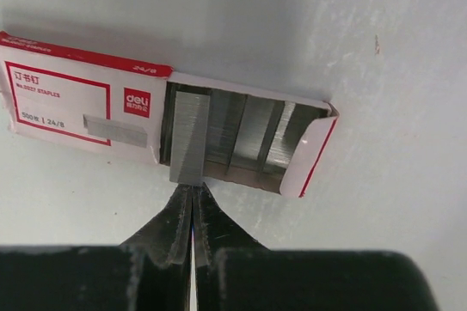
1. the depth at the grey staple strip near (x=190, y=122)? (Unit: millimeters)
Roughly 120mm from the viewpoint.
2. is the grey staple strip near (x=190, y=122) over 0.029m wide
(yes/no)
No
